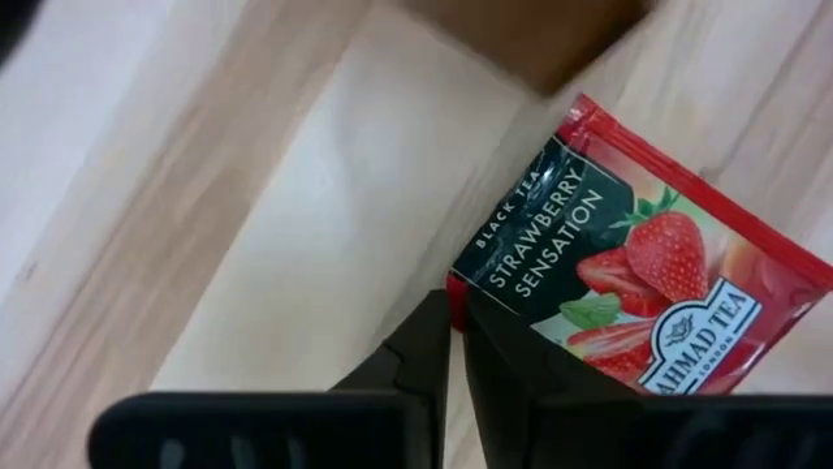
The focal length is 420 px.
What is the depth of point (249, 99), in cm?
8.8
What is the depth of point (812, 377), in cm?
9.7
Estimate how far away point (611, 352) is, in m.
0.10
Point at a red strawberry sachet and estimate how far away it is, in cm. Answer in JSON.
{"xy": [617, 253], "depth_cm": 9.4}
